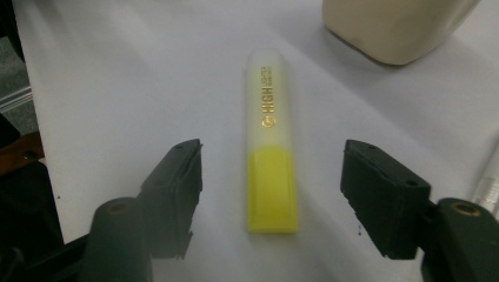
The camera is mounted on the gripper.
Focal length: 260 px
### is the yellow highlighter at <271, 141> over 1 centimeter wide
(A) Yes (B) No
(A) Yes

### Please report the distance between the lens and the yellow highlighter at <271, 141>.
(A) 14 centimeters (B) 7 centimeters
(A) 14 centimeters

